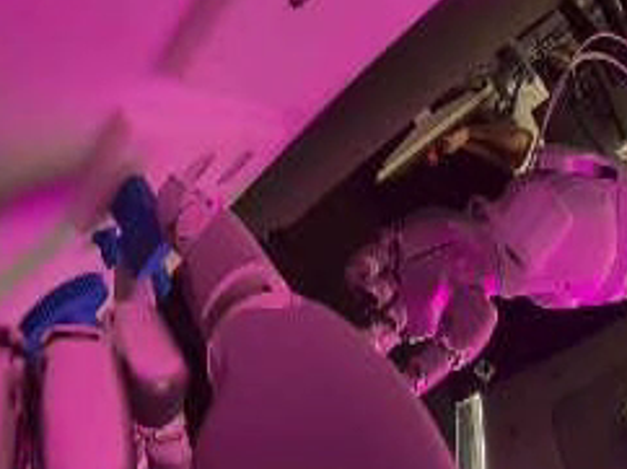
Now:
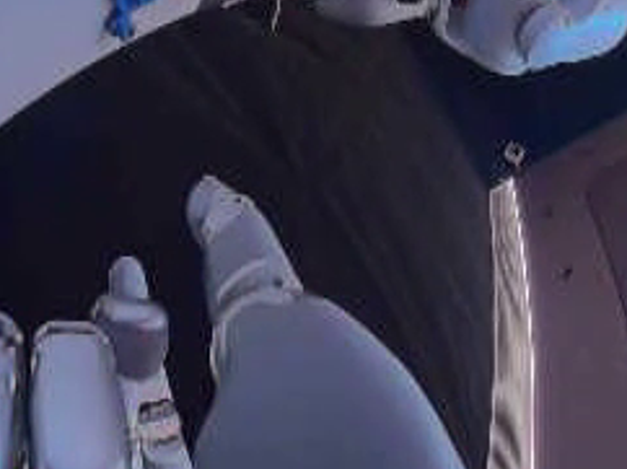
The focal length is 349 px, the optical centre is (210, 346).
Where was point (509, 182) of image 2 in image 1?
[476, 397]
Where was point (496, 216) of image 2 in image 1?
[461, 430]
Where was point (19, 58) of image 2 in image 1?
out of view
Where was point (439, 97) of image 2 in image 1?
hidden
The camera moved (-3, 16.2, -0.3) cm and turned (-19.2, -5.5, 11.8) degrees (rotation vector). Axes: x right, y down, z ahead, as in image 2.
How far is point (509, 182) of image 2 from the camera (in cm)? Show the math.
Same point in image 1: (476, 397)
Lens distortion: too large to triangulate
Depth by eye: about 198.7 cm
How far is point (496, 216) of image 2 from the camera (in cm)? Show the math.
Same point in image 1: (461, 430)
Lens distortion: too large to triangulate
Depth by eye: about 184.8 cm
